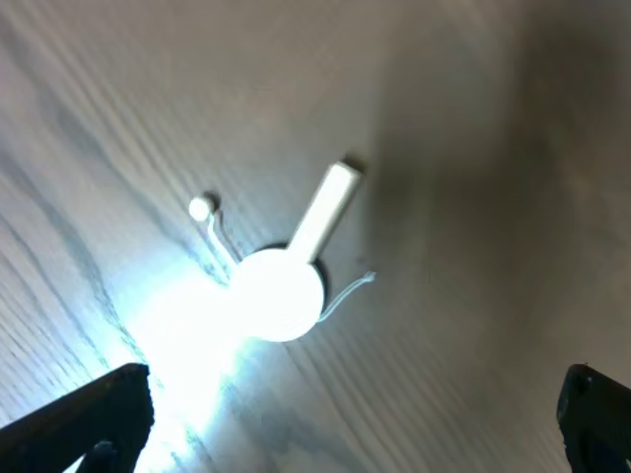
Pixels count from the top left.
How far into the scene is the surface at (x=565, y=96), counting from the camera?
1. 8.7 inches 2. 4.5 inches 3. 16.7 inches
1
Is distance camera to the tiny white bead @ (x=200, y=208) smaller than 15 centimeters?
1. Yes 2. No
2
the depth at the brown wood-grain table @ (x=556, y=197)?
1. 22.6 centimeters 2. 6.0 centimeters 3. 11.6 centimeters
1
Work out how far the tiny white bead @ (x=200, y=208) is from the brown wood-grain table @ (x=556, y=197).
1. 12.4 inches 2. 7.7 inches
2
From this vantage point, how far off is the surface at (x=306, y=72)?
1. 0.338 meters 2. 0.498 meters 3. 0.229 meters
3
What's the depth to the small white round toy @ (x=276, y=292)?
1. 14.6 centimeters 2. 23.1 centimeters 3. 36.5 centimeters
2
